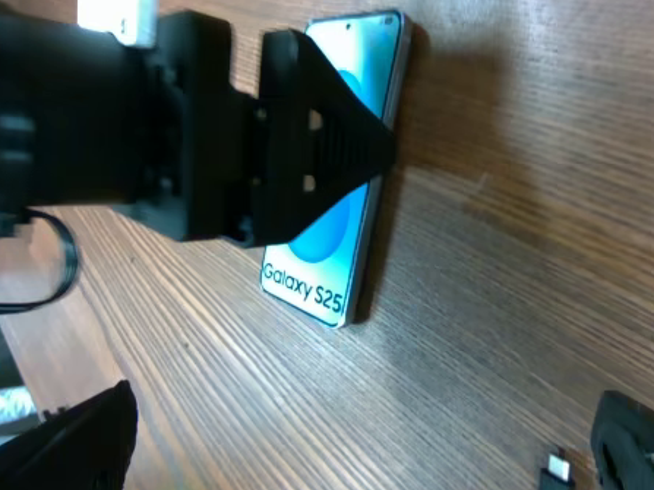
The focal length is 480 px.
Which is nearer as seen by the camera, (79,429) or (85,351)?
(79,429)

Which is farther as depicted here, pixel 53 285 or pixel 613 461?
pixel 53 285

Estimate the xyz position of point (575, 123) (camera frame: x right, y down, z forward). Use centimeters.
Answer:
(8.7, -4.2, 15.8)

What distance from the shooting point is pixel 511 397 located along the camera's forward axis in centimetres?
17.2

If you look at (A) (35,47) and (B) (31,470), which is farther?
(A) (35,47)

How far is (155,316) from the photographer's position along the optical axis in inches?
14.47

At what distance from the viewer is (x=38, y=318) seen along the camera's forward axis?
1.849 feet

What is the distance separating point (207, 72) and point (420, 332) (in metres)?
0.132

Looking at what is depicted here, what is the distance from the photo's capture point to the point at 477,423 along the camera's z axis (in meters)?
0.181

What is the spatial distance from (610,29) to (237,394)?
10.31 inches

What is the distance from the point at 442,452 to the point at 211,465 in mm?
178

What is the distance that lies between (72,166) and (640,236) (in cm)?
17.1

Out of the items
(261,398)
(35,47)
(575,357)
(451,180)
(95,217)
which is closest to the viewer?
(35,47)

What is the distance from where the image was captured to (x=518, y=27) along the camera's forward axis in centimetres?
17.3

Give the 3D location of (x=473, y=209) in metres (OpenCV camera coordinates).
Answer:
(0.058, -0.014, 0.185)

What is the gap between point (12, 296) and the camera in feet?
2.107

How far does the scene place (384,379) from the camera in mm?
214

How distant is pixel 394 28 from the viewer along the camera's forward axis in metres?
0.202

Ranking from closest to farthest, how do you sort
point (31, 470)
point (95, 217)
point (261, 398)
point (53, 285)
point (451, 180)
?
1. point (31, 470)
2. point (451, 180)
3. point (261, 398)
4. point (95, 217)
5. point (53, 285)

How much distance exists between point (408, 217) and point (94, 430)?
0.494ft

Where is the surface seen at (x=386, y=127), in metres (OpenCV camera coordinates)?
(0.025, -0.048, 0.193)

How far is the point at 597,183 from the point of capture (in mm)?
152

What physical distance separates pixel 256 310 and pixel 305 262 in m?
0.060
